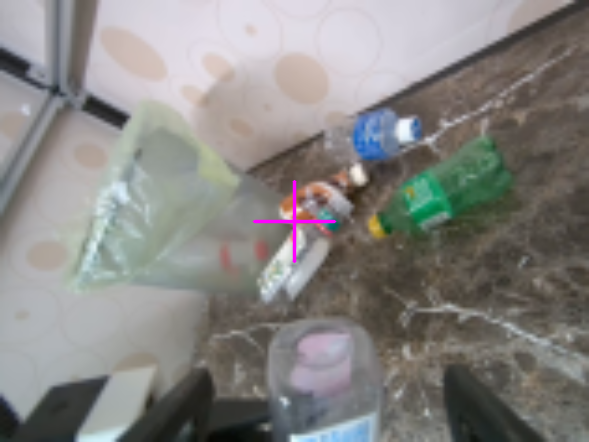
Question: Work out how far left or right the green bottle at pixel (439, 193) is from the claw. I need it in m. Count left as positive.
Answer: -0.121

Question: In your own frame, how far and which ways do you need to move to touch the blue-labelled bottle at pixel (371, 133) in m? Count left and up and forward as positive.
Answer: -0.066, 0.036, 0.322

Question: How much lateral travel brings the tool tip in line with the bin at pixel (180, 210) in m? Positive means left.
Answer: 0.186

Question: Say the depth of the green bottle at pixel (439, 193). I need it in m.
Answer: 0.276

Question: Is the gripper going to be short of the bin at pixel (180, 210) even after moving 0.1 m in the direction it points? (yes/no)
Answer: yes

